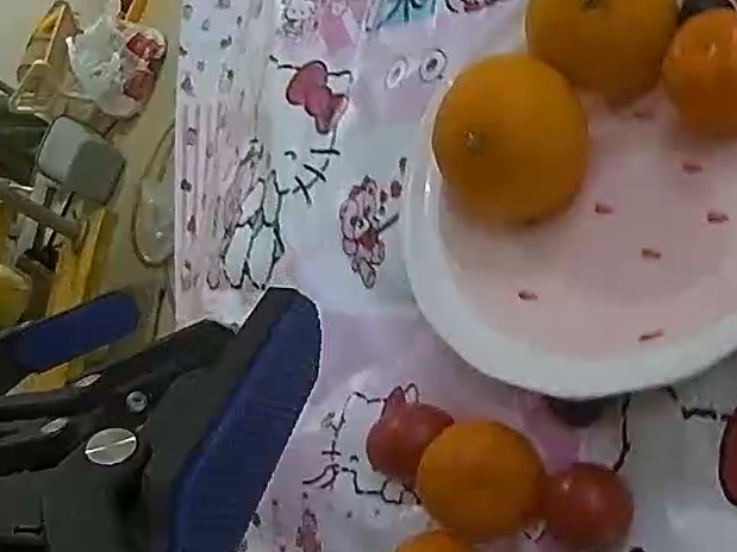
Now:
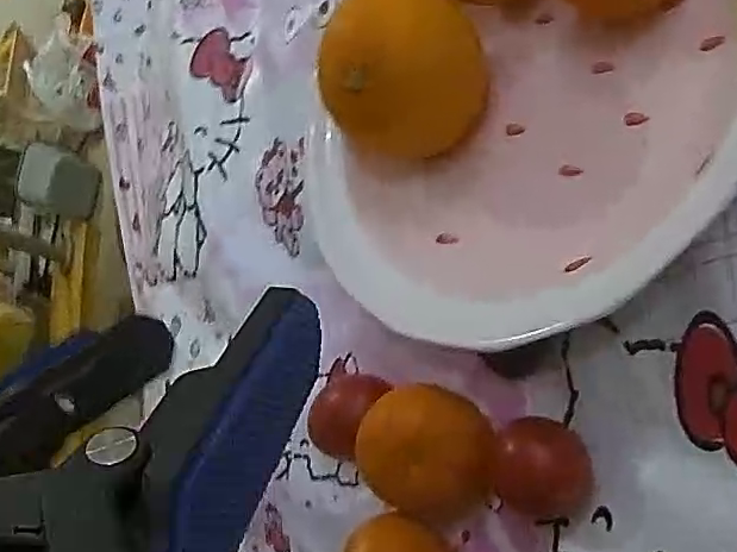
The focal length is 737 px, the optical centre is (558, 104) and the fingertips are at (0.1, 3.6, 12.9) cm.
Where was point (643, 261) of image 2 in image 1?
[712, 343]
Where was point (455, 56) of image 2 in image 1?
[568, 141]
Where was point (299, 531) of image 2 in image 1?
[337, 539]
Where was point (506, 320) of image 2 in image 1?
[577, 375]
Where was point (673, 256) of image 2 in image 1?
out of view
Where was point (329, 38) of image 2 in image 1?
[448, 101]
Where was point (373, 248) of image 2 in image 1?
[460, 295]
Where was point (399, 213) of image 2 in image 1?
[490, 268]
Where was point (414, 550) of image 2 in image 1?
out of view
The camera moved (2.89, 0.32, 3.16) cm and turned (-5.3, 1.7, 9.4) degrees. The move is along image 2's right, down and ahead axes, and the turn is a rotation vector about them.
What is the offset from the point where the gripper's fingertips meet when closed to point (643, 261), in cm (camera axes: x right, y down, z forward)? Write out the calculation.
Match in image 1: (712, 343)
Lens distortion: too large to triangulate
Depth ≈ 18.2 cm
Right of the camera = (x − centre x) × depth / focal length = (643 − 558) × 18.2 / 737 = 2.1 cm
Down from the camera = (y − centre y) × depth / focal length = (261 − 104) × 18.2 / 737 = 3.9 cm
From the fingertips = (right, down, depth) − fingertips = (2.1, 3.9, 18.2) − (0.1, 3.6, 12.9) = (2.0, 0.3, 5.3) cm
Is that point where the fingertips would close? no
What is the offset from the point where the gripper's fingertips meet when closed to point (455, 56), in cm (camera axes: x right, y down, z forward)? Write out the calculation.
Match in image 1: (568, 141)
Lens distortion: small
Without the rotation = (568, 141) rotated by (5.3, -1.7, -9.4) degrees = (547, 73)
Disparity in x = 547 − 455 = 92 px
Pixels from centre = 547 − 558 = -11 px
Depth = (focal length × move right − pixels from centre × move ahead) / disparity = (737 × 2.89 − (-11) × 3.16) / 92 = (2129.93 − (-34.76)) / 92 = 2164.69 / 92 = 23.5 cm
Right of the camera = (x − centre x) × depth / focal length = (455 − 558) × 23.5 / 737 = -3.3 cm
Down from the camera = (y − centre y) × depth / focal length = (56 − 104) × 23.5 / 737 = -1.5 cm
From the fingertips = (right, down, depth) − fingertips = (-3.3, -1.5, 23.5) − (0.1, 3.6, 12.9) = (-3.4, -5.1, 10.6) cm
Is that point where the fingertips would close? no
